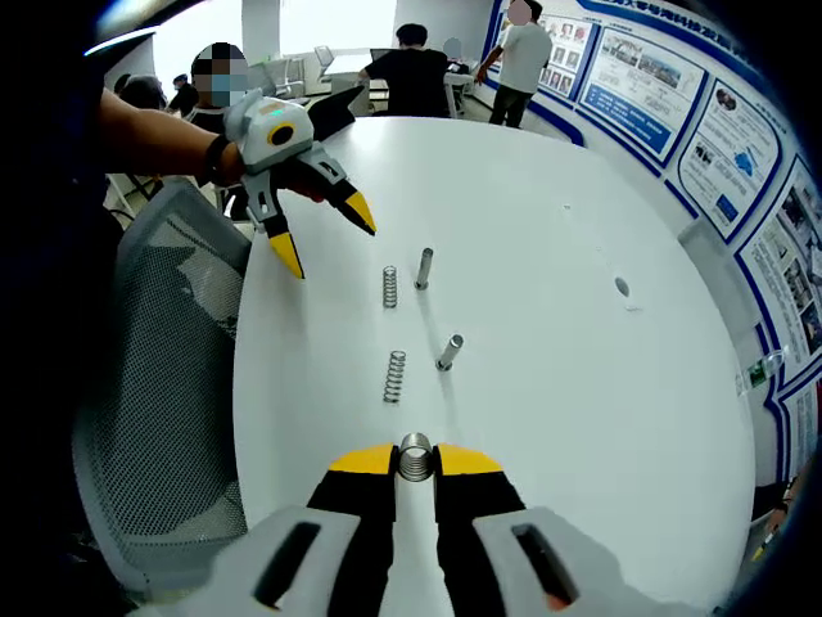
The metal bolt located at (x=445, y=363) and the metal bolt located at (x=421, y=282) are 104 mm apart.
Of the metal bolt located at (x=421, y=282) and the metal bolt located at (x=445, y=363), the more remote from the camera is the metal bolt located at (x=421, y=282).
